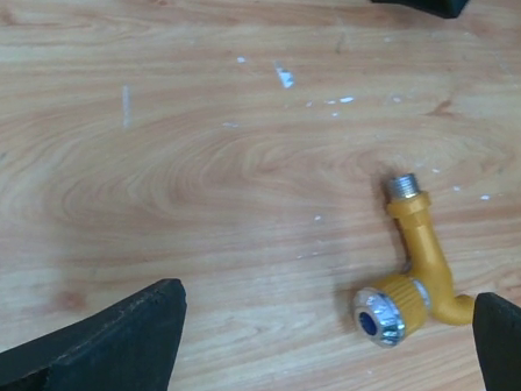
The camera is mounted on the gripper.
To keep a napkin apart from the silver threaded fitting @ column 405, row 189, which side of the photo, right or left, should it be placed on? left
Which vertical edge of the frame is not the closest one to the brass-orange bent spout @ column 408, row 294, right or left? left
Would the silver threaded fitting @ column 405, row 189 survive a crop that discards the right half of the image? no
